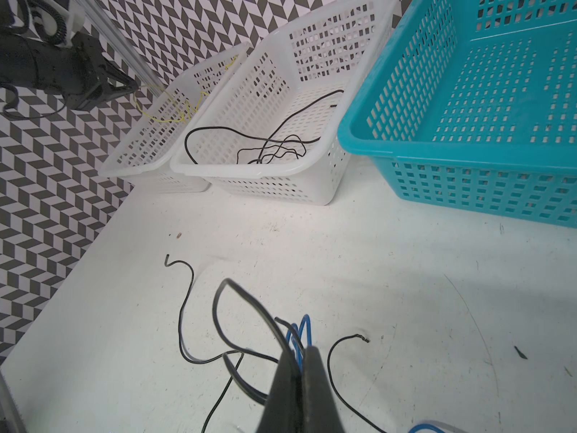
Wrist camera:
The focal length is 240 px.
<question>how far away is the surface at x=271, y=205 from the camera in this shot
Give it in inches.</question>
<answer>15 inches, roughly.</answer>
<question>Measure how far the surface at x=439, y=104 and the surface at x=3, y=26 are from each other. Give it in inches.</question>
<answer>approx 22 inches</answer>
<question>Estimate the camera's range to the surface at x=31, y=333. Give it in inches.</question>
<answer>Maybe 20 inches.</answer>
<question>how far apart the surface at x=419, y=402 and the surface at x=333, y=322
Give it in inches.</question>
<answer>My estimate is 3 inches.</answer>
<question>Roughly how far is the surface at x=105, y=370 from the surface at x=31, y=333 in the actual scene? Give it in inches.</question>
<answer>12 inches</answer>
<question>What depth does the camera see the surface at x=333, y=322 at? Give it in inches.</question>
<answer>10 inches.</answer>
